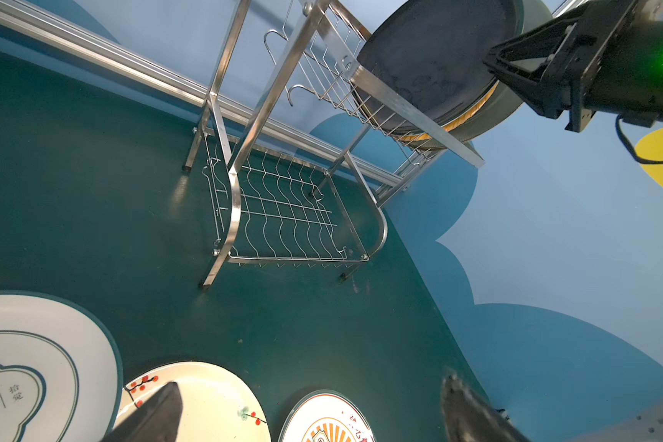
Q1. How do I reposition the tool tip sideways and up or down so it's aimed at the black plate at 426,55? Spell it out.
A1. right sixteen centimetres / up fourteen centimetres

Q2. Compute the distance between the fingertips and the cloud plate at 8,366. Spell it out.
A2. thirty centimetres

Q3. Distance from the jaw tips to the black plate at 426,55 along the approach axis? Spell it out.
A3. thirty-five centimetres

